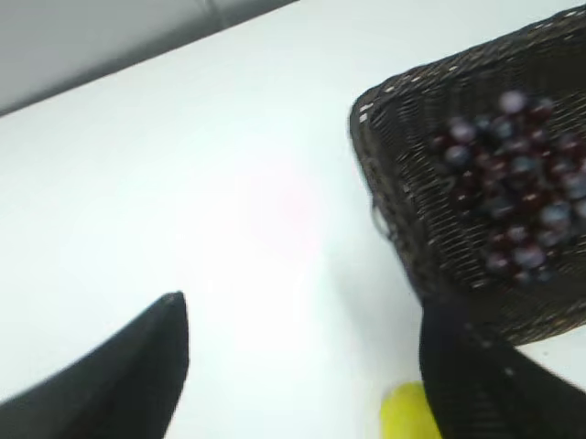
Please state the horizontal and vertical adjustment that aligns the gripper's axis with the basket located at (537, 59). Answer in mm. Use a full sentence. The gripper should go 195 mm to the right and 55 mm up.
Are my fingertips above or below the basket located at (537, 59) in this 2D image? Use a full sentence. The fingertips appear below the basket located at (537, 59) in the 2D image.
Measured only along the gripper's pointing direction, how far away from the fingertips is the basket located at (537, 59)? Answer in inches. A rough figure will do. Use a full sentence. Projected onto the approach axis, the distance from the fingertips to the basket located at (537, 59) comes to 11 in.
